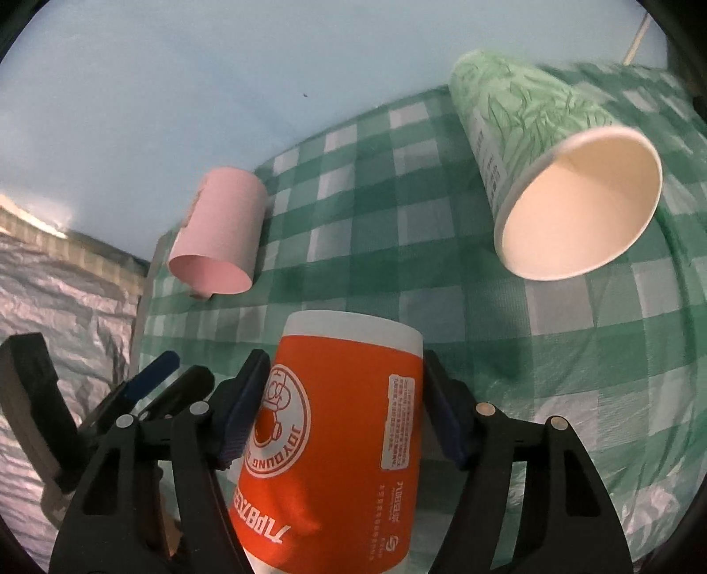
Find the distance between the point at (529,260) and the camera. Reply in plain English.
It's about 103mm away.

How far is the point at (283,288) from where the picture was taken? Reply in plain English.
Close to 202mm.

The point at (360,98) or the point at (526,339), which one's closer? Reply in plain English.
I'd say the point at (526,339).

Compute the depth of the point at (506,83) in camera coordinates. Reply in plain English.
Estimated at 75mm.

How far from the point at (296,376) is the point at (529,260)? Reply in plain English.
Approximately 110mm.

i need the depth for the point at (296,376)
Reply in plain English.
About 85mm.

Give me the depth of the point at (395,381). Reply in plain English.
86mm from the camera.

